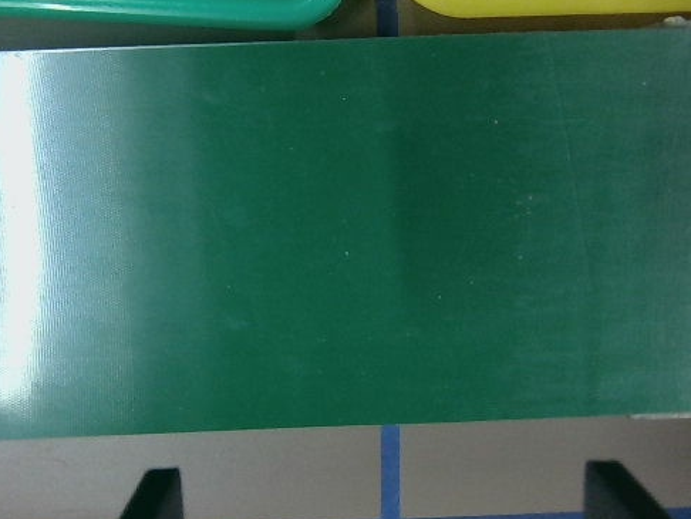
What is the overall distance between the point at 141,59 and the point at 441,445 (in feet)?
0.78

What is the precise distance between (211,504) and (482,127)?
23.9cm

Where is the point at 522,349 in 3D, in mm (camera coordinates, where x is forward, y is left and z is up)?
(264, -70, -35)

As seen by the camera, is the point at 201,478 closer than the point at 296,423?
No

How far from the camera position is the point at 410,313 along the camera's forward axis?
0.852ft

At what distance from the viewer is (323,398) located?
26.5 centimetres

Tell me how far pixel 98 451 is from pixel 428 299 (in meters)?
0.20

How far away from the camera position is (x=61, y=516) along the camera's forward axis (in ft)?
1.14

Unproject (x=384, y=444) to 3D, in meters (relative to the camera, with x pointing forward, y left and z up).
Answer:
(0.347, -0.020, -0.096)

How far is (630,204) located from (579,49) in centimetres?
6.2

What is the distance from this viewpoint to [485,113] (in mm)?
245

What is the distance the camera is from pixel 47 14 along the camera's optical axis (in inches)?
10.66

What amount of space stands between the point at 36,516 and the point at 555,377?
10.78 inches

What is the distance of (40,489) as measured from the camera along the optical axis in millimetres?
345

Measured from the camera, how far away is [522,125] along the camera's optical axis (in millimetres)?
247

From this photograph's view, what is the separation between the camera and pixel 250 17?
0.27 meters

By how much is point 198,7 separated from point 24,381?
0.17 m

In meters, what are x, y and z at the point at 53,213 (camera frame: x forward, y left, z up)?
(0.247, 0.111, 0.017)

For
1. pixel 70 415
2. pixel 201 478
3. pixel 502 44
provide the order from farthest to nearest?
pixel 201 478 > pixel 70 415 > pixel 502 44

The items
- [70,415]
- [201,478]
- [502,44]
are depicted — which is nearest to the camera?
[502,44]

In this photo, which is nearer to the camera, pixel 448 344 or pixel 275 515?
pixel 448 344

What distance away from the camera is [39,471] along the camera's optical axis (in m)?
0.34

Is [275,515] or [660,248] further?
[275,515]
